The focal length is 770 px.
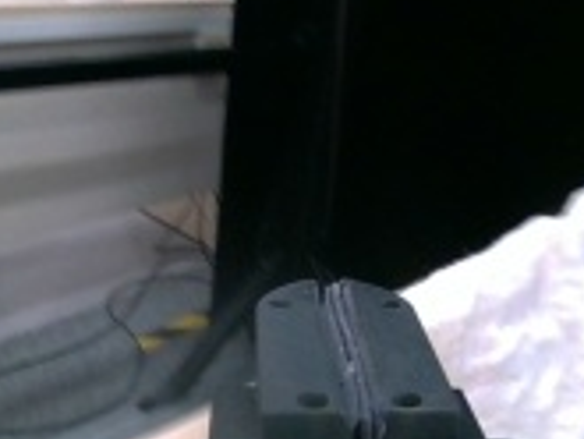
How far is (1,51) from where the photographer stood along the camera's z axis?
55.22 inches

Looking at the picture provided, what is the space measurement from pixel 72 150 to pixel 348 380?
1.70 m

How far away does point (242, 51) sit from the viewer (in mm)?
1392

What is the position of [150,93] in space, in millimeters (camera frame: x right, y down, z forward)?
(-334, -292, 1833)

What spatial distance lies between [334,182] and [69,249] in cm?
97.2

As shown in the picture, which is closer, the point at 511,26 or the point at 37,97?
the point at 511,26

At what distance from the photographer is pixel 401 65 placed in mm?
1348

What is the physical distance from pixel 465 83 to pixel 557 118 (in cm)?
16.2

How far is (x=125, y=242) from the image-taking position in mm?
2222

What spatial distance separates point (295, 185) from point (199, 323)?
55.1cm

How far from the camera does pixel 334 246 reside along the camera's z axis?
4.996 ft

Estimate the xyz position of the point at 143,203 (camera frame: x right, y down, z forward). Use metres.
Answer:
(-0.374, -0.037, 1.931)

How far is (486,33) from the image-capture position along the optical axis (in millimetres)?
1239

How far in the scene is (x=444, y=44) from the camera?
1290mm

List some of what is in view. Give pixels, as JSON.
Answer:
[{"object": "cloth", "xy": [582, 316]}]

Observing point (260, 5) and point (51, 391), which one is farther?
point (51, 391)

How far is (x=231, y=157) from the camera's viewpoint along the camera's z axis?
4.861 ft

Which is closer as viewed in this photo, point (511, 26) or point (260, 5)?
point (511, 26)
